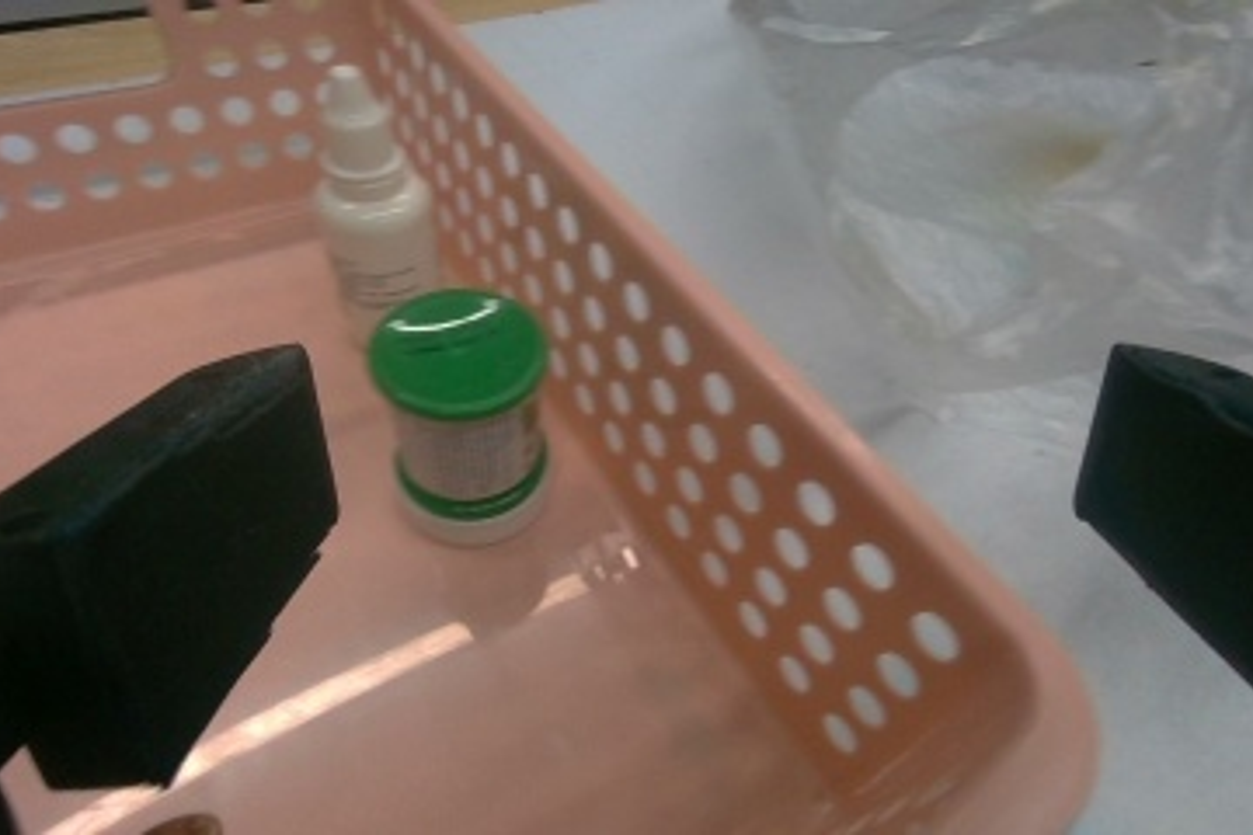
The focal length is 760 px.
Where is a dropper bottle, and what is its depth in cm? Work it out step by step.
Pixel: (374, 200)
Opposite edges: (316, 214), (420, 184)
Apparent size = √((420 − 316)² + (214 − 184)²) = 108 px
Physical size ≈ 2.8 cm
Depth = focal length × physical size ÷ apparent size = 760 × 2.8 ÷ 108 = 19.7 cm
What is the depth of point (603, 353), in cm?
18.6
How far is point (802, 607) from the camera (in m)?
0.153
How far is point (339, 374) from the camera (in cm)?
22.8
